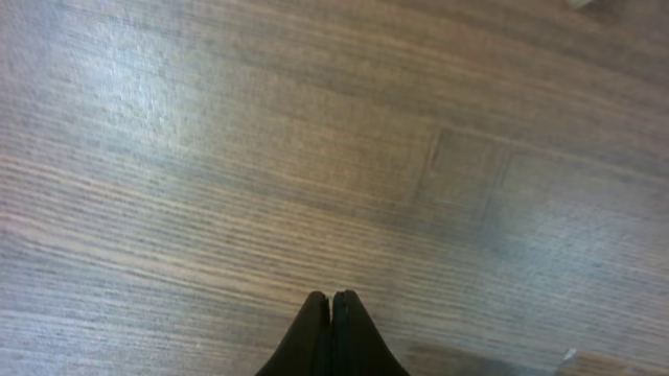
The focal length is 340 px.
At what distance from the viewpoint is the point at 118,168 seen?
0.141 meters

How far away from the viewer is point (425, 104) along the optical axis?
15.4 cm

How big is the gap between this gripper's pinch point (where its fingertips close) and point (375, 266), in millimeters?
65

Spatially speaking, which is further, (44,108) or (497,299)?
(497,299)

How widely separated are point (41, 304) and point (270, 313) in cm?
9.5

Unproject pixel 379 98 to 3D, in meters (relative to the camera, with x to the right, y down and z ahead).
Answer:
(0.020, -0.040, 0.151)

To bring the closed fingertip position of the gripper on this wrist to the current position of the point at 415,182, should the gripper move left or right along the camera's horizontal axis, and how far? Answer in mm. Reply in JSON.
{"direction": "right", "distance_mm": 38}

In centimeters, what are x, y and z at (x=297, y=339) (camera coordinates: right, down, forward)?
(-0.7, 2.9, 6.5)

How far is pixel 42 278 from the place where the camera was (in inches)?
5.54

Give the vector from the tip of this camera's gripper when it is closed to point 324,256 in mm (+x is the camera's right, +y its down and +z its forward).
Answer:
(-4, -3, 59)

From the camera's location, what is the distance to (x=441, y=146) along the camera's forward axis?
15.7cm

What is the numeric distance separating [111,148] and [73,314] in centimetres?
7.3

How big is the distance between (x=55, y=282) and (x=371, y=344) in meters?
0.147

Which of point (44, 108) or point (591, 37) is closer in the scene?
point (44, 108)

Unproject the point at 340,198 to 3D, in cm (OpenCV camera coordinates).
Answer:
(0.2, 0.4, 15.3)

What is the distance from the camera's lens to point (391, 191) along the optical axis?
0.509 feet

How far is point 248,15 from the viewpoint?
0.142 metres

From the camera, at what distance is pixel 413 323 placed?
0.530 ft

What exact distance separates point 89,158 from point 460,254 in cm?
16.9

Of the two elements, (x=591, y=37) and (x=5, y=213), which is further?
(x=591, y=37)

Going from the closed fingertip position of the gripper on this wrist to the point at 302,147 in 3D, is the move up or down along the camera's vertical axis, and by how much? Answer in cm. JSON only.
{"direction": "up", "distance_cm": 5.2}

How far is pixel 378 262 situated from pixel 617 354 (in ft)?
0.460

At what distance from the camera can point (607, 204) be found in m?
0.169

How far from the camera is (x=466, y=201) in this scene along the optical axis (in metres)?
0.160

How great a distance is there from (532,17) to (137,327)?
227 millimetres
